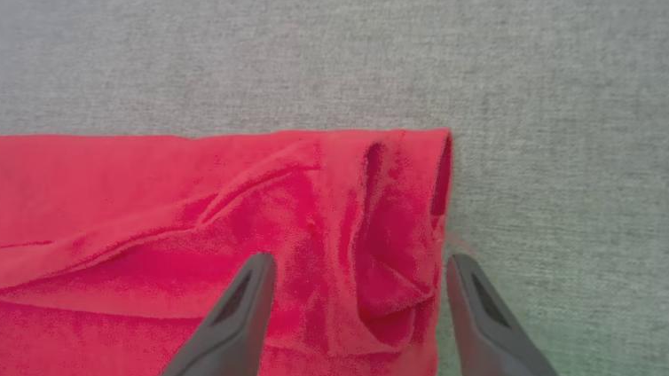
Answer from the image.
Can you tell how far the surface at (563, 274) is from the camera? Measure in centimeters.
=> 11.2 centimeters, roughly.
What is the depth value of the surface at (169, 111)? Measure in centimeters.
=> Depth: 18.0 centimeters.
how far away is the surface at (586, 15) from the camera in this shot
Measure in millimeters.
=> I'd say 140 millimeters.
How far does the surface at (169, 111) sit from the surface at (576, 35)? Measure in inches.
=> That's roughly 5.8 inches.
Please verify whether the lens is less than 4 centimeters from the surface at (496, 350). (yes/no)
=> no
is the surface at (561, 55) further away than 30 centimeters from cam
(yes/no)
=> no
